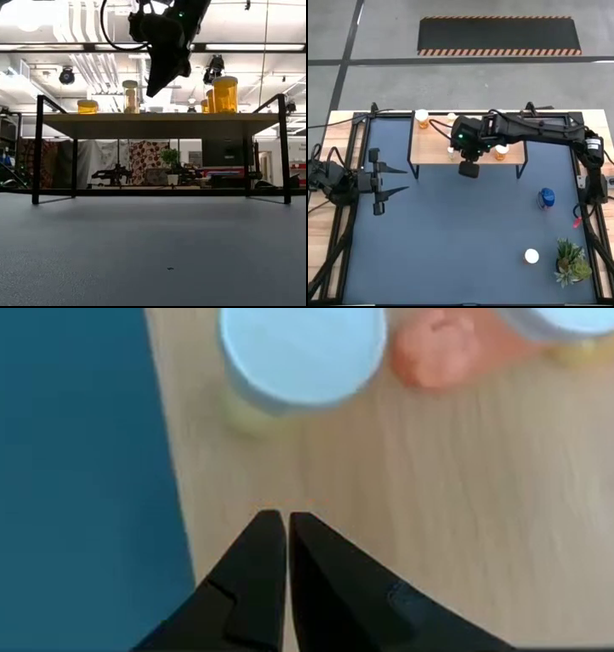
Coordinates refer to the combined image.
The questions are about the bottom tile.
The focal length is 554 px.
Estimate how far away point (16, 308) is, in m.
0.29
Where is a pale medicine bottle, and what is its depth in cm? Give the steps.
Location: (297, 325)
Edge pixels: (220, 341), (387, 329)
Span in the image = √((387 − 220)² + (341 − 329)²) = 167 px
True span ≈ 2.7 cm
Distance from the camera = focal length × true span / span in the image = 554 × 2.7 / 167 = 9.0 cm
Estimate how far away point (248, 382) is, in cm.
8.5
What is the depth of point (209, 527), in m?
0.14
